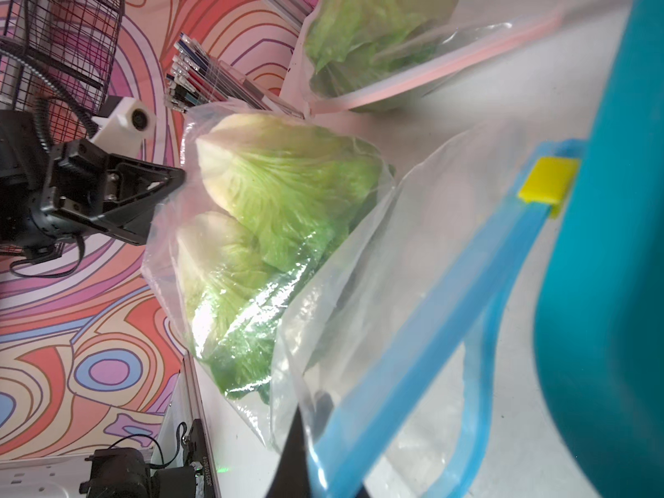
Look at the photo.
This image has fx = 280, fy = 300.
1. How far away from the viewer does point 332,392 sit (inches)?
Estimated at 6 in.
2. Distance of point 260,186 from the lens (inches)?
I'd estimate 7 in.
3. Seen from the camera, which is farther off, point 413,67 or point 20,172?
It would be point 20,172.
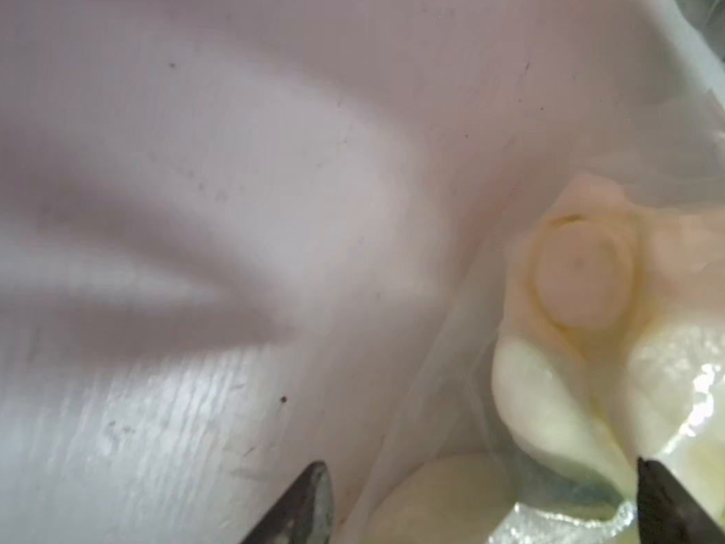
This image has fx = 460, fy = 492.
4. How far away from the viewer does point 240,50 sit (inches)?
Estimated at 4 in.
5. Distance of point 354,233 from the lens (inches)?
I'd estimate 5 in.
6. Seen from the camera, which is farther off, point 263,511 or point 59,381?
It would be point 263,511.
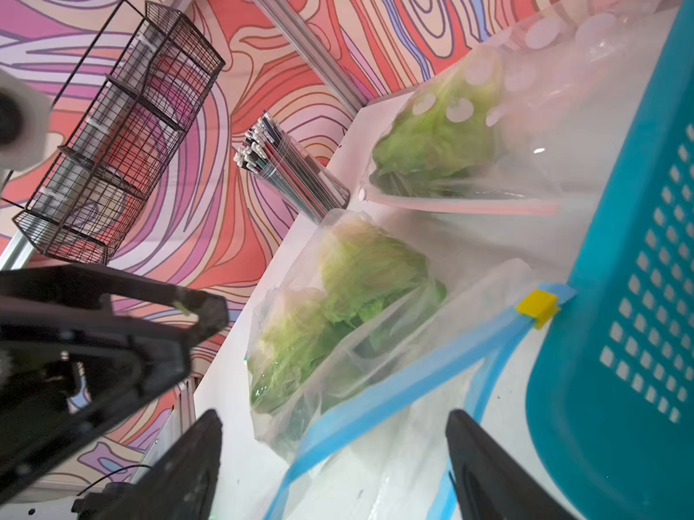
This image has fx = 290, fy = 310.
7. How far away from the viewer does point 163,34 sit (inches)?
Estimated at 19 in.
8. Distance of point 222,300 from the lens (inches)?
I'd estimate 6 in.
9. Seen from the camera, which is farther off, point 463,64 or point 581,456?
It would be point 463,64.
